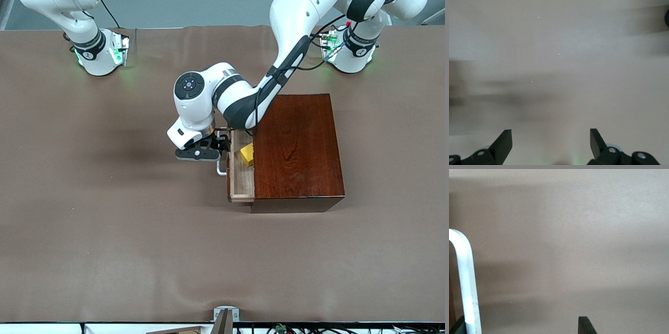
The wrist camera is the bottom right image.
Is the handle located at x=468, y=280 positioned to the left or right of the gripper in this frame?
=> left
